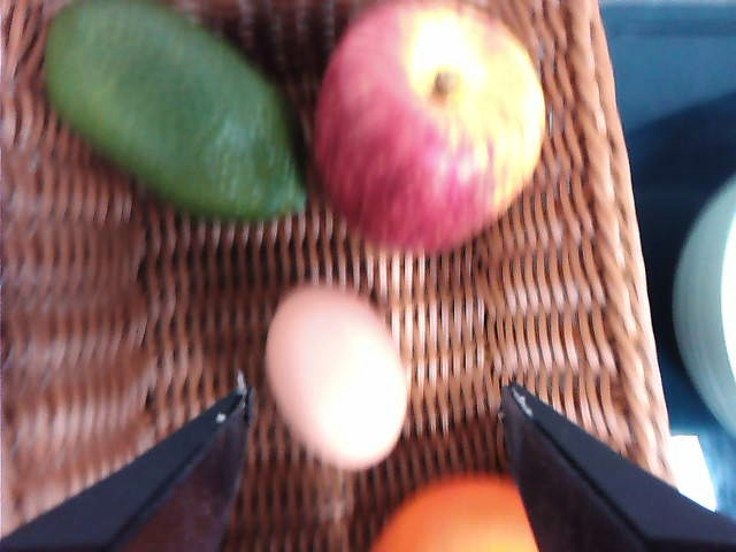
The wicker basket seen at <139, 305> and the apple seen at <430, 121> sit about 12cm from each other.
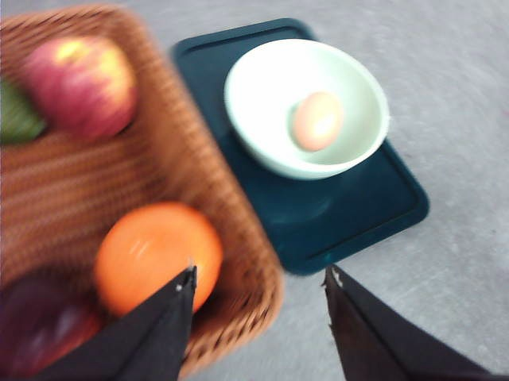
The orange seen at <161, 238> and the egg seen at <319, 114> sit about 20cm from each other.
